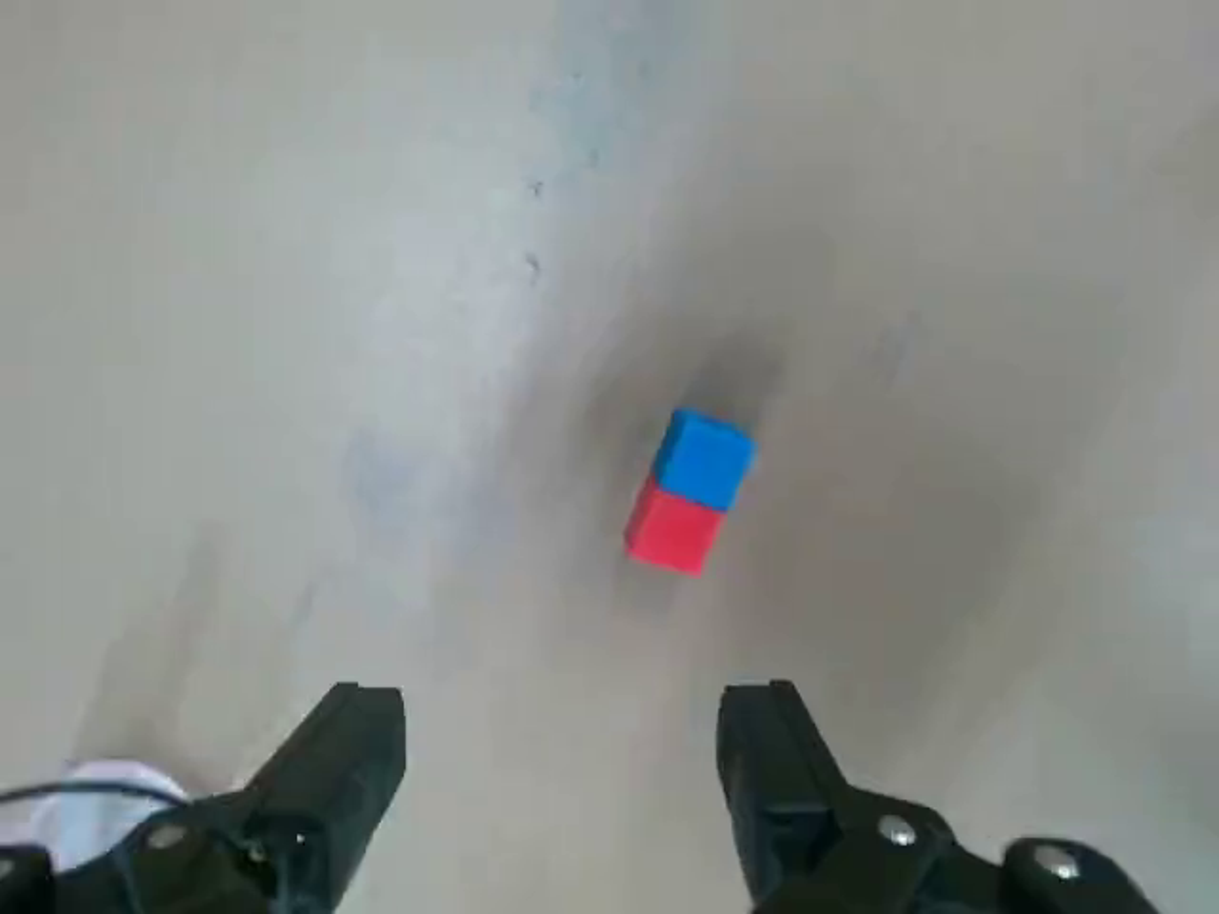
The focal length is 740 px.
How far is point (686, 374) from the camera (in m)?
0.363
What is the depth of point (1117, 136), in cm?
35.1
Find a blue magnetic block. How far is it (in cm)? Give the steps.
Pixel: (705, 456)
Edge pixels: (687, 499), (718, 421)
Apparent span = √((718 - 687)² + (499 - 421)²) = 84 px
Actual span ≈ 3.8 cm
Depth = focal length × actual span / apparent span = 740 × 3.8 / 84 = 33.5 cm
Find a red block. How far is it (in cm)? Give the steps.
Pixel: (671, 532)
Edge pixels: (632, 513), (709, 546)
Apparent span = √((709 - 632)² + (546 - 513)²) = 84 px
Actual span ≈ 4.0 cm
Depth = focal length × actual span / apparent span = 740 × 4.0 / 84 = 35.2 cm
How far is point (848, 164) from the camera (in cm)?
34.5
